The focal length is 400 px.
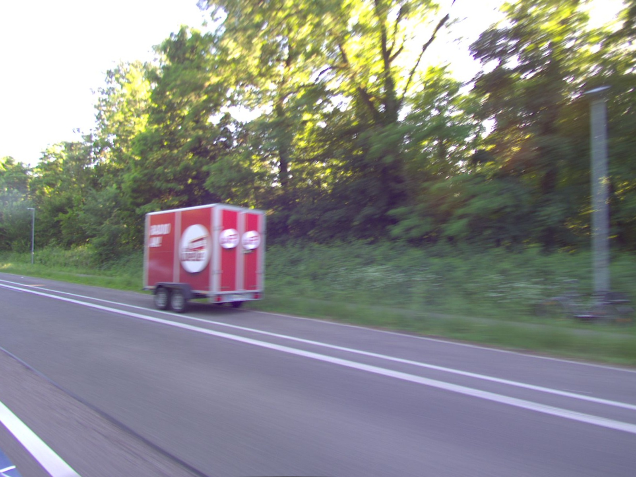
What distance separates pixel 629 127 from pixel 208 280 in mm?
15877

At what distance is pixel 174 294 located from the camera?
32.7 feet

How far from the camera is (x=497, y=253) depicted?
14.5 metres

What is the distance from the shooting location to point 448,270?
13610 mm

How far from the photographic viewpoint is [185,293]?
9.32 m

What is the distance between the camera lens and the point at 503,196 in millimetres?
15051

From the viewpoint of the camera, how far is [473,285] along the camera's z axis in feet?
39.6

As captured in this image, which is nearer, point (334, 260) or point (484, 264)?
point (484, 264)

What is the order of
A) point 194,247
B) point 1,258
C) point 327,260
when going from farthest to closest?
1. point 1,258
2. point 327,260
3. point 194,247

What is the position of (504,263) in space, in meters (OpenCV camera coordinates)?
(6.29, 0.82, 13.94)

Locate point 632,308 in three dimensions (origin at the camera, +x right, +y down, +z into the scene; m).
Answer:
(7.21, 1.56, 9.70)

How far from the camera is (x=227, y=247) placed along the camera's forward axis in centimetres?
930

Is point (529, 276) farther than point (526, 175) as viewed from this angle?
No

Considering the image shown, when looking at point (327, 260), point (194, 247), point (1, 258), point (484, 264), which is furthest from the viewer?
point (1, 258)

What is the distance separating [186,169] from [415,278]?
55.7ft

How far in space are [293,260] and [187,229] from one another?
7988 mm

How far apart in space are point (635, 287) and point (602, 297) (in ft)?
2.54

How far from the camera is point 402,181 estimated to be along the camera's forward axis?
20.0 m

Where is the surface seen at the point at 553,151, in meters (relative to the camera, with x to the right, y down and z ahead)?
(8.14, -2.93, 14.40)

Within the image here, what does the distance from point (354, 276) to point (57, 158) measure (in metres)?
52.3

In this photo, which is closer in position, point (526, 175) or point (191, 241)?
point (191, 241)

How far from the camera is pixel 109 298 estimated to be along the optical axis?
13.0 metres

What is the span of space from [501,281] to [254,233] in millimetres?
7160
